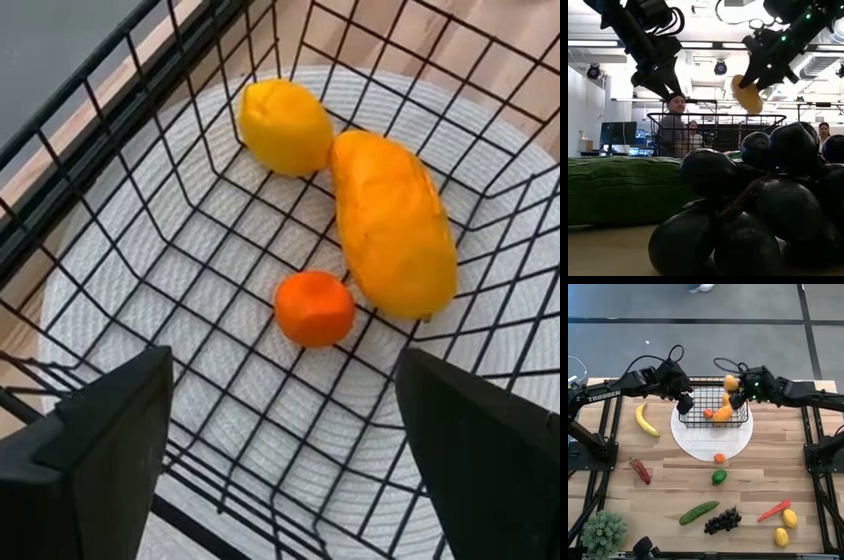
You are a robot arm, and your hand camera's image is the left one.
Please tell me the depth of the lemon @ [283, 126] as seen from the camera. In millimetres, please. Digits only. 300
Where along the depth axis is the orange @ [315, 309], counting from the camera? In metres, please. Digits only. 0.266
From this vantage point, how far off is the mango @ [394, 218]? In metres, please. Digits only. 0.266
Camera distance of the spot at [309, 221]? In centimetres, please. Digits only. 32.5
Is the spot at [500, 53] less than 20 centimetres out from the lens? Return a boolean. False
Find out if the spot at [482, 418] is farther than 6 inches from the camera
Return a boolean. False
